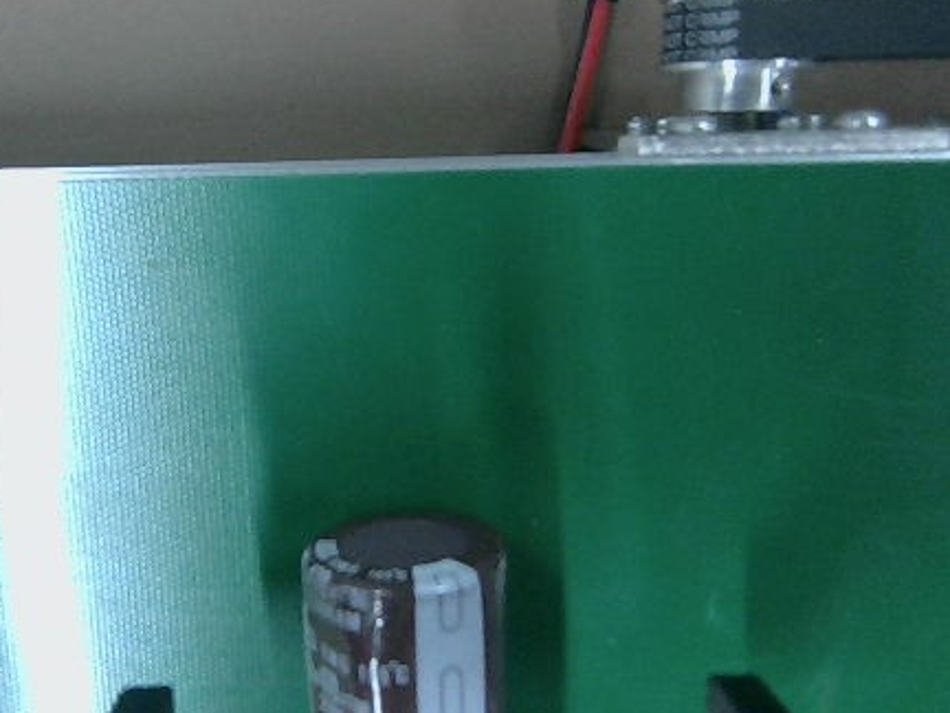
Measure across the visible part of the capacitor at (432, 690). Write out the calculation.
Real size ≈ 3.0 cm
Opposite edges: (311, 694), (504, 689)
Apparent size = √((504 - 311)² + (694 - 689)²) = 193 px
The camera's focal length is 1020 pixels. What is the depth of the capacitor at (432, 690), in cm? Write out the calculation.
Distance from the camera = focal length · real size / apparent size = 1020 · 3.0 / 193 = 15.9 cm
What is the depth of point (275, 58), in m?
0.217
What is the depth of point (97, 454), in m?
0.170
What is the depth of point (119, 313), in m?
0.164
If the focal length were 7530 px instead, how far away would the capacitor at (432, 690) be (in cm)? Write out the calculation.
Distance from the camera = focal length · real size / apparent size = 7530 · 3.0 / 193 = 117.0 cm
